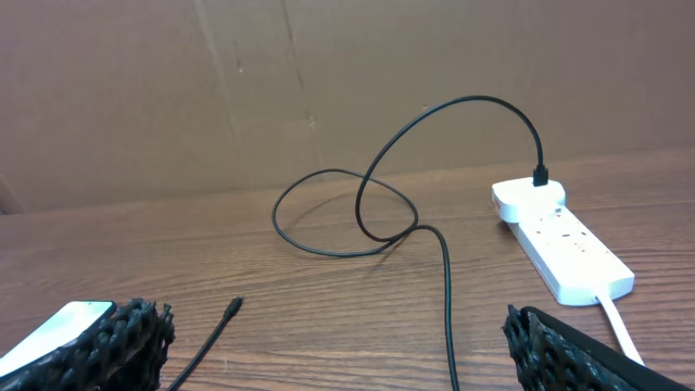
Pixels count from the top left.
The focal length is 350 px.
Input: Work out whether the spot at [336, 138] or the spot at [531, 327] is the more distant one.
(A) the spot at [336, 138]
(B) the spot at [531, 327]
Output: (A) the spot at [336, 138]
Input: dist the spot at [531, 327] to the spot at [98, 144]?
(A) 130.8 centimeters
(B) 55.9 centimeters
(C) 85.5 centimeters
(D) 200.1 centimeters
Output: (C) 85.5 centimeters
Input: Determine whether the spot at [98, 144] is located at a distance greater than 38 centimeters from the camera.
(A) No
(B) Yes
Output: (B) Yes
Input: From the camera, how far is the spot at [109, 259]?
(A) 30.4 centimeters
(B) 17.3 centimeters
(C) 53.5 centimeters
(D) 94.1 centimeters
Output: (C) 53.5 centimeters
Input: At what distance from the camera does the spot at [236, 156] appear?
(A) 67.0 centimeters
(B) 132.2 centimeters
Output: (A) 67.0 centimeters
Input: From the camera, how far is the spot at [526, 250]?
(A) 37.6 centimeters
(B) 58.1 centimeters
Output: (A) 37.6 centimeters
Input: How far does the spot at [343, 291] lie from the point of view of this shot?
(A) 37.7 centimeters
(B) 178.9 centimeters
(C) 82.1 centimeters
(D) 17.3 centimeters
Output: (A) 37.7 centimeters
